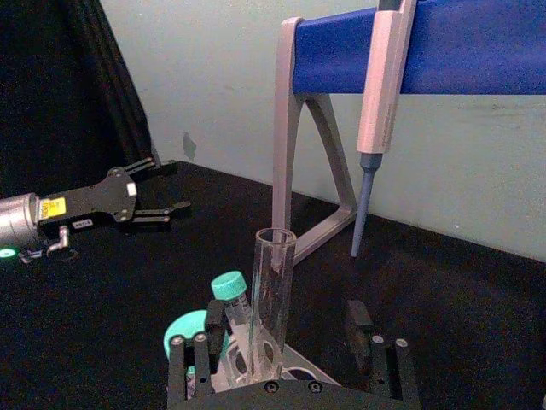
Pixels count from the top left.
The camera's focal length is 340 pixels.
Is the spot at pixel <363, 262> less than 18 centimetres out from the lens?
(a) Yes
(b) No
(b) No
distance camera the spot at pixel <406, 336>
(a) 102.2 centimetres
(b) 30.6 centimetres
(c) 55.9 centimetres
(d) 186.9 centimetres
(b) 30.6 centimetres
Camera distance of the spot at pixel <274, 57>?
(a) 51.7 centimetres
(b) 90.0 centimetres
(a) 51.7 centimetres
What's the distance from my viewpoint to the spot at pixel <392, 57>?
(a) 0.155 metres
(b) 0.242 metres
(b) 0.242 metres
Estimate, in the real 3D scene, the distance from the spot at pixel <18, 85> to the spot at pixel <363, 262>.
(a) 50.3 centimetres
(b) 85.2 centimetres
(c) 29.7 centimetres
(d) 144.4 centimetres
(b) 85.2 centimetres
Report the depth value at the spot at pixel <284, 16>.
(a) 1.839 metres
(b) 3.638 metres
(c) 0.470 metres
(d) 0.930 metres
(c) 0.470 metres
